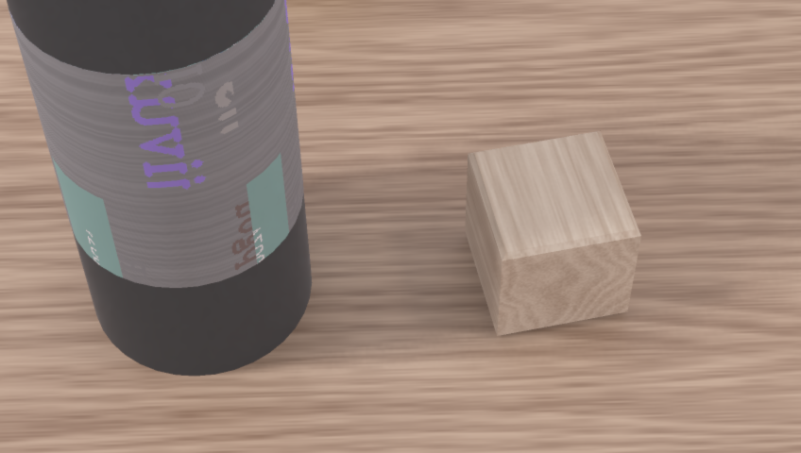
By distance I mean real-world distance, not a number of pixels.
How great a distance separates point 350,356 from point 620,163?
0.102 m

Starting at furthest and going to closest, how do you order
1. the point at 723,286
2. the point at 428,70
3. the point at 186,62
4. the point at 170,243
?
the point at 428,70 → the point at 723,286 → the point at 170,243 → the point at 186,62

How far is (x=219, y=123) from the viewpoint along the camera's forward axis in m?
0.341

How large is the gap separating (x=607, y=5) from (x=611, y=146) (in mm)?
60

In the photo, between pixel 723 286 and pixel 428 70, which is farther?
pixel 428 70

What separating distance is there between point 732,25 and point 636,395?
0.143 metres

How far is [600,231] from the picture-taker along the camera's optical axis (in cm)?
39.5

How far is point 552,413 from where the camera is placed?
405 mm

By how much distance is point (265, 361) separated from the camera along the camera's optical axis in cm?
41.5

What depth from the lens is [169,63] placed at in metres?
0.321

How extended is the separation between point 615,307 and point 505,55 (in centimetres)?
10.2

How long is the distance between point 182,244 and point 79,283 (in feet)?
0.245

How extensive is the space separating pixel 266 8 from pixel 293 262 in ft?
0.295

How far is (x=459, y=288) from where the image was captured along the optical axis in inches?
16.91

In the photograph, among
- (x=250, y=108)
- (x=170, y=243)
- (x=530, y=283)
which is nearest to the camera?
(x=250, y=108)

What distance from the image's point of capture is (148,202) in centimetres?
35.5

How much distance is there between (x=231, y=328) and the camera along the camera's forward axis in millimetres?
400

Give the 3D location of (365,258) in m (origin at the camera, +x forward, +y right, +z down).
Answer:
(0.436, -0.010, 0.009)

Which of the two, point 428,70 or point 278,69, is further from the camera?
point 428,70

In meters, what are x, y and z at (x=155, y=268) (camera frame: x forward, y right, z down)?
(0.375, -0.059, 0.010)

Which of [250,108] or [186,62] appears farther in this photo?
[250,108]

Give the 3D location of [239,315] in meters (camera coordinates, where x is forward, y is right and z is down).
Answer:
(0.397, -0.041, 0.023)

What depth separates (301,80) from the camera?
18.83 inches
